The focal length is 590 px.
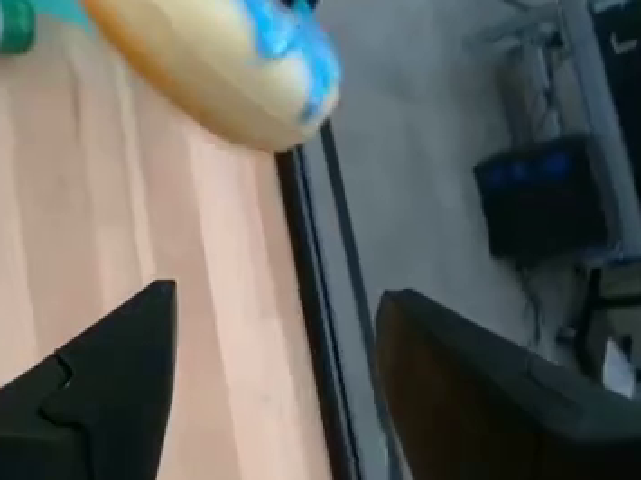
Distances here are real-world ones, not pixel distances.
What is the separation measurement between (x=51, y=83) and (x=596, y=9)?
9.878 ft

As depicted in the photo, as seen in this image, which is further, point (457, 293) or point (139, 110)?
point (457, 293)

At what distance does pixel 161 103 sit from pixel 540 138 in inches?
123.94

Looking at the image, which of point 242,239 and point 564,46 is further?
point 564,46

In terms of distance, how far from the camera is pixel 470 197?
2.894 m

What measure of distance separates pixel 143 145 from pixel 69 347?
0.361 m

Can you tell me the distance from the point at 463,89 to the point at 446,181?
2.003ft

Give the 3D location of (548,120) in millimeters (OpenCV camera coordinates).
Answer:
(1154, -625, 3198)

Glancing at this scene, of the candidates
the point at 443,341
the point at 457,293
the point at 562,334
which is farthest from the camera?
the point at 562,334

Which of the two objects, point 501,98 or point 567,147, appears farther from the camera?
point 501,98

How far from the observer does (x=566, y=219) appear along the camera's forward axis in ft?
9.181

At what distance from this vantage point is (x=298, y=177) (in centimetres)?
52.0

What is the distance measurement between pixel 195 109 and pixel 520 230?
2.956 meters

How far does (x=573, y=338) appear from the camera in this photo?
3.333 metres

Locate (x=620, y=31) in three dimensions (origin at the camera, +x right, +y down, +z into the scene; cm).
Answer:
(131.2, -93.0, 277.1)

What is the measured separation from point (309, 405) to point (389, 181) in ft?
6.329

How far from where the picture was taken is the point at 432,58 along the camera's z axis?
9.419 ft

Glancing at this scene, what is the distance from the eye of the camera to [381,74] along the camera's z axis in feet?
8.119

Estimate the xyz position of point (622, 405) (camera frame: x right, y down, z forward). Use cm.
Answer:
(3.2, 1.8, 7.0)

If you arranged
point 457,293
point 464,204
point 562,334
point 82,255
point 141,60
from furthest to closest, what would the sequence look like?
point 562,334 > point 464,204 > point 457,293 > point 82,255 > point 141,60

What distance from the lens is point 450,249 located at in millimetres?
2645

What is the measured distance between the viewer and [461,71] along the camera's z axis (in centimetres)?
309.4

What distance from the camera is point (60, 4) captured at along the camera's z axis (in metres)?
0.353
